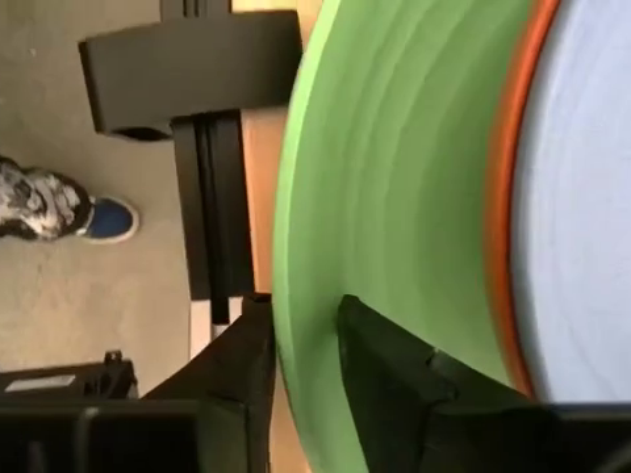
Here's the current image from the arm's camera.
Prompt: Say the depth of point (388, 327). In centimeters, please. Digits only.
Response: 8.8

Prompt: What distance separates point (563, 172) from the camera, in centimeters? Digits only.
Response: 9.5

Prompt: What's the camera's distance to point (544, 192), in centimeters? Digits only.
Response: 9.2

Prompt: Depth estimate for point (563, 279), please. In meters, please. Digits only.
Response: 0.102

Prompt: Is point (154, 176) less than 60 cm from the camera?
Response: no

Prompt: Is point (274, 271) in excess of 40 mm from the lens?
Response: yes

